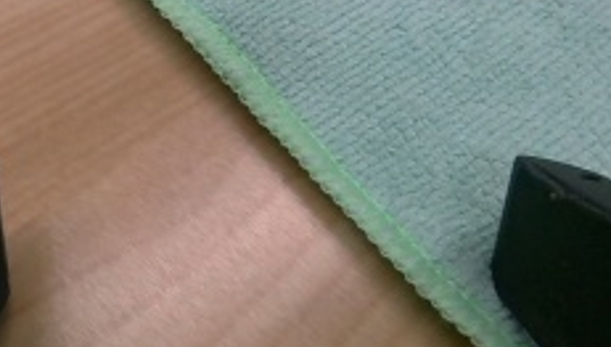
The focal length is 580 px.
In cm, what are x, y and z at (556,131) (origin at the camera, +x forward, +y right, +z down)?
(11.2, 4.5, -0.7)

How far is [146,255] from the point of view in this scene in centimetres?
9.9

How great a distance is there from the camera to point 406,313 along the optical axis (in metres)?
0.102

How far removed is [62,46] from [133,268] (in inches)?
2.05

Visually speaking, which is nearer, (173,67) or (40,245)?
(40,245)

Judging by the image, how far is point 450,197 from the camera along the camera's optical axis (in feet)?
0.336

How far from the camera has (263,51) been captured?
110 millimetres

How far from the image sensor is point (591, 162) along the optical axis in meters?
0.110

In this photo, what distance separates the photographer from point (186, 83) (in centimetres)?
11.6

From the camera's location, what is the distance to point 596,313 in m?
0.078

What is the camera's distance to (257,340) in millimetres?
96

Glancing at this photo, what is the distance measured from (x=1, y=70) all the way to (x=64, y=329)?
5.7cm

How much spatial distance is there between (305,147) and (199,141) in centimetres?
2.1

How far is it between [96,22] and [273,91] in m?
0.045

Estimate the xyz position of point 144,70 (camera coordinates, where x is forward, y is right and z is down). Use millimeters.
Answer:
(117, -34, -22)

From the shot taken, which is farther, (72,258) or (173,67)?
(173,67)

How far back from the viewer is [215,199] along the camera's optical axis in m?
0.106

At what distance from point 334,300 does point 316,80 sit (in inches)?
1.58

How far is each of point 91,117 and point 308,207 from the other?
0.046m

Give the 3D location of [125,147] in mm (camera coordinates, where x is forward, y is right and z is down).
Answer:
(108, -35, -5)
